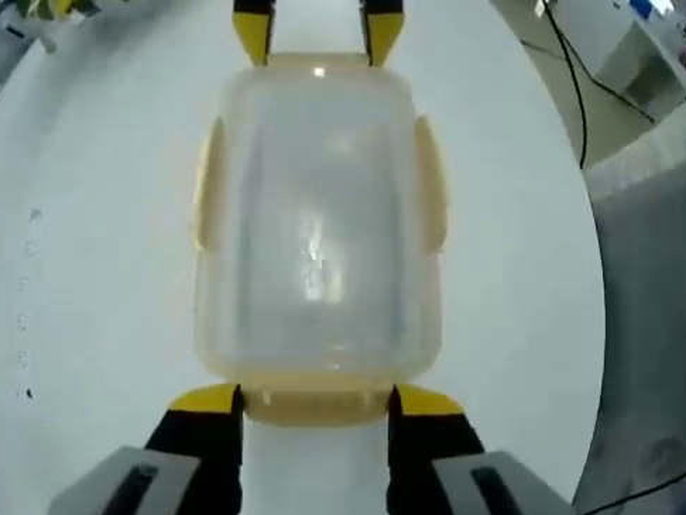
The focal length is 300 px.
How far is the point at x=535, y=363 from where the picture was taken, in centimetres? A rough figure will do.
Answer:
19 centimetres
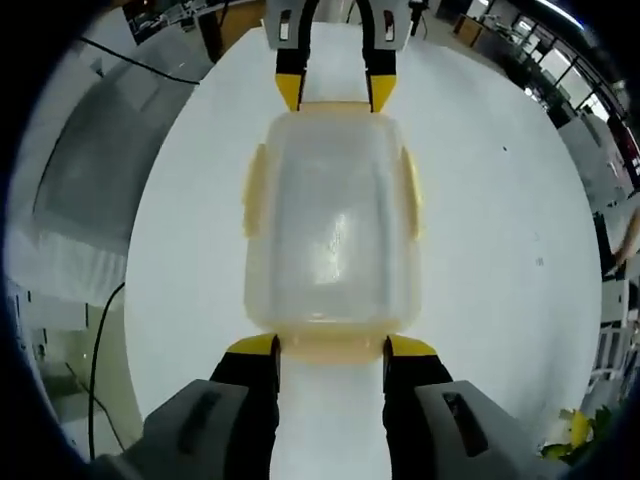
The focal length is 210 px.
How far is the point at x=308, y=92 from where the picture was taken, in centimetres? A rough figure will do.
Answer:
26 centimetres
